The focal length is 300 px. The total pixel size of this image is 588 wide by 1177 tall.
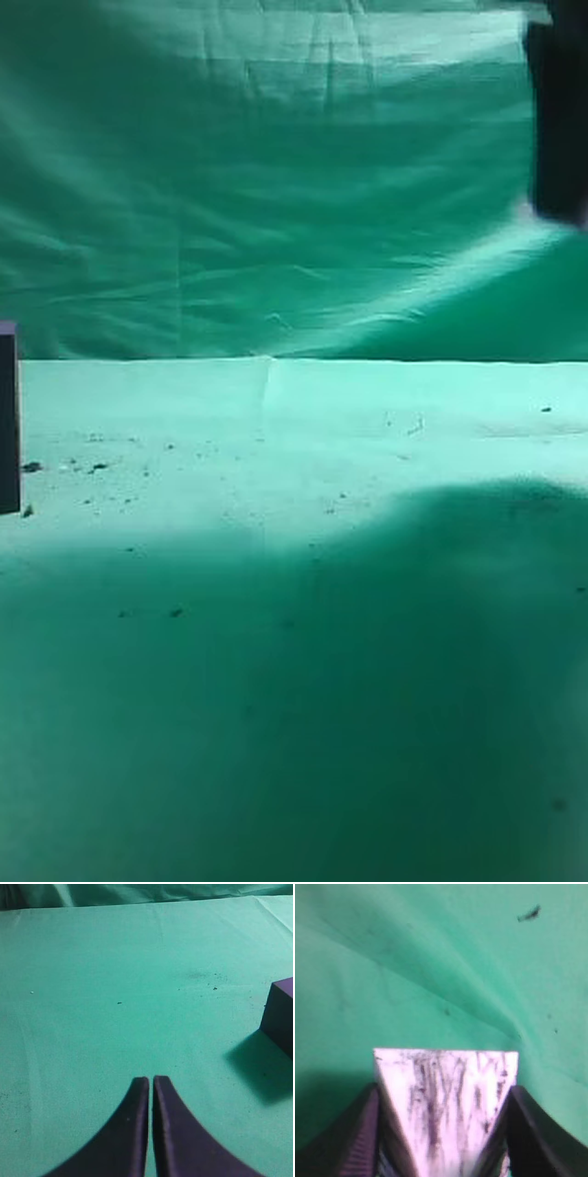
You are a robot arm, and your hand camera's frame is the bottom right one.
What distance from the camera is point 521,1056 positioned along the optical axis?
0.775 ft

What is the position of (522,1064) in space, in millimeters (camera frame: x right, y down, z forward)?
(64, 27, 237)

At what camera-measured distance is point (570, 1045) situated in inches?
9.33

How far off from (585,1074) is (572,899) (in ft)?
0.44

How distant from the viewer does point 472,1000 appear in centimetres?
23.0

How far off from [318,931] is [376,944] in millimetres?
43

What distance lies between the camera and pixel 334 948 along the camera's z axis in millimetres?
222

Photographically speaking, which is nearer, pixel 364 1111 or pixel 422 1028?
pixel 364 1111

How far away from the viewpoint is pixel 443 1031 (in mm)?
231

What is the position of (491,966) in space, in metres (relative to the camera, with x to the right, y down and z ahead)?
(0.039, -0.049, 0.228)

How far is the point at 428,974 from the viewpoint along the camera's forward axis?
0.23 m

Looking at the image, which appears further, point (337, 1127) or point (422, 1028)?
point (422, 1028)

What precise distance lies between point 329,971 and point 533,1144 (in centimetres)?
19.3

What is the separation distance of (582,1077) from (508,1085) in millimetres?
149

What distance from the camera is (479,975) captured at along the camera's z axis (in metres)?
0.23

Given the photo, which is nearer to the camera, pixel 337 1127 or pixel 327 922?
pixel 337 1127

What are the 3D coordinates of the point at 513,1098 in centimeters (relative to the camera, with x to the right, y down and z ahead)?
(2.5, 2.3, 10.4)

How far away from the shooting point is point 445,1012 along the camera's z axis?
0.754 ft

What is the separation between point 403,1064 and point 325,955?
0.483ft

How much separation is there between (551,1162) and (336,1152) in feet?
0.17

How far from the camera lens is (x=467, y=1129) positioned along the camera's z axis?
0.11 m
